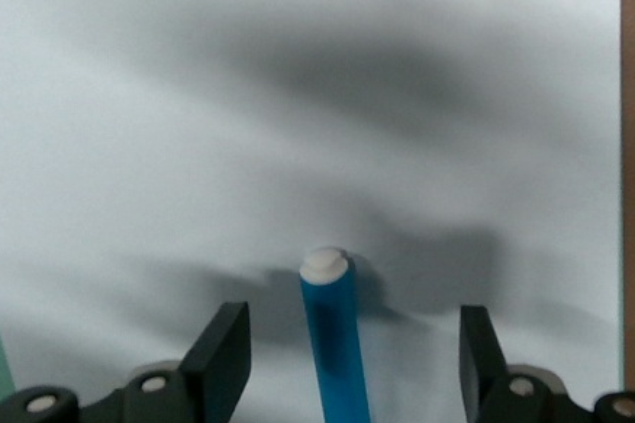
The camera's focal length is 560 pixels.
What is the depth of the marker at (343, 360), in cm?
18.3
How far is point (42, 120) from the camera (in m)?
0.171
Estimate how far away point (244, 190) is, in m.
0.176
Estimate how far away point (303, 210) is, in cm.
17.7
